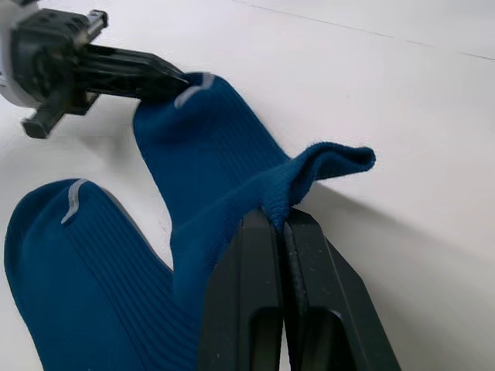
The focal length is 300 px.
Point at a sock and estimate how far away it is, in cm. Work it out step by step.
Position in the image: (91, 289)
Opposite edges: (23, 318), (159, 260)
Size in pixels = sqrt((159 - 23)^2 + (318 - 260)^2) = 148 px
True size: about 8.7 cm
Depth = focal length * true size / size in pixels = 300 * 8.7 / 148 = 17.6 cm
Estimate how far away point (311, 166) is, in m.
0.09
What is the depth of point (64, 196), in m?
0.21
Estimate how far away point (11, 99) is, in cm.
19.1
